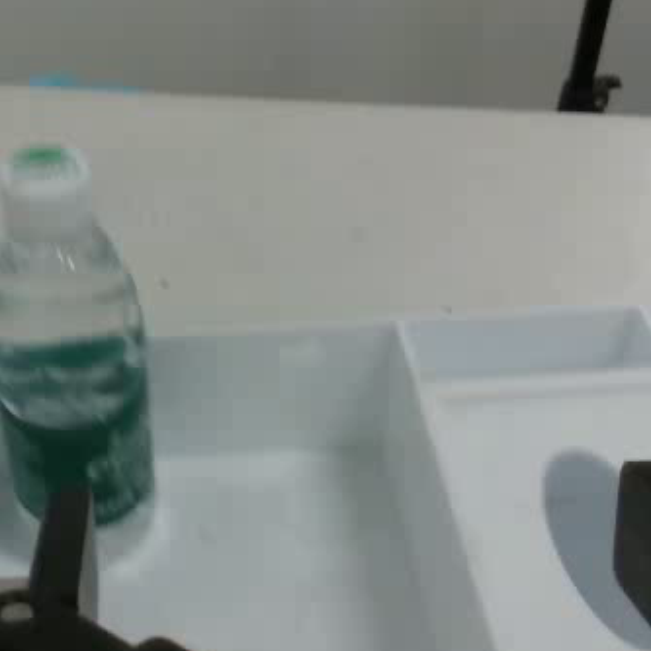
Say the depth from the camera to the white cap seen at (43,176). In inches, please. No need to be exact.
15
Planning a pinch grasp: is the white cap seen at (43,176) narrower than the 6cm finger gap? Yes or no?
yes
